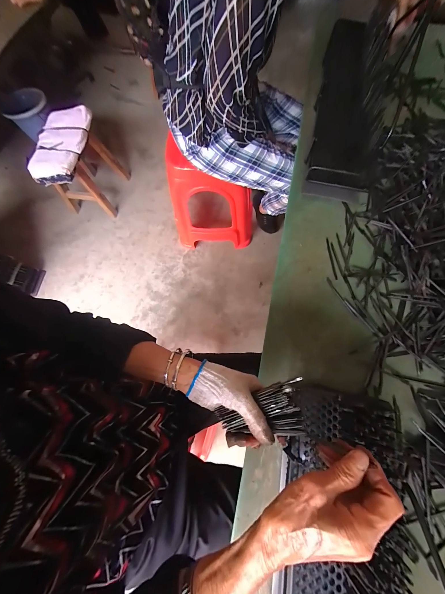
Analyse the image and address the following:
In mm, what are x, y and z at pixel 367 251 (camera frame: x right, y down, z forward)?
(345, -108, 505)

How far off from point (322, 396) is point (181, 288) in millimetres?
927

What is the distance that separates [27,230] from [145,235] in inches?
28.23

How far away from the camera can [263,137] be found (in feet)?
2.235

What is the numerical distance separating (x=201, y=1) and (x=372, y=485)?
2.810 feet

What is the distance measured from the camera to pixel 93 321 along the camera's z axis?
0.386 metres

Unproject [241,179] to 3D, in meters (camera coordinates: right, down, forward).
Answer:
(0.065, -0.396, 0.726)

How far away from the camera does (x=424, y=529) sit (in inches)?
13.65

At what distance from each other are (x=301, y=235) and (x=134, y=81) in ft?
6.548

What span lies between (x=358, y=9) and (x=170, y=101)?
560mm

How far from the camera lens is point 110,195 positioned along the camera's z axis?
1.382m

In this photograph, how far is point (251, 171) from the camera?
2.283 ft

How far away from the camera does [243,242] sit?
1220 mm

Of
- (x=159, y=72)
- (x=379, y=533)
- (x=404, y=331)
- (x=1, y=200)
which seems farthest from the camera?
(x=1, y=200)

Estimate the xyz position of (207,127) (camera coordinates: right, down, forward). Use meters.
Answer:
(-0.043, -0.517, 0.660)

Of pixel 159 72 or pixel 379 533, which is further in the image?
pixel 159 72

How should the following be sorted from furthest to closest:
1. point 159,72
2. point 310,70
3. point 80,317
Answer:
point 310,70, point 159,72, point 80,317

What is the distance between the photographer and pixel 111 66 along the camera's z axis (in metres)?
1.642

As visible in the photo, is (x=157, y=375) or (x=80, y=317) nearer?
(x=157, y=375)

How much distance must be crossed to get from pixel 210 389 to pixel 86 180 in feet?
4.343

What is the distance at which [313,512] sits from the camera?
0.199 meters

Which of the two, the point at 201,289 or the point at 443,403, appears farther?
the point at 201,289

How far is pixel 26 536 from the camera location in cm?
17.6
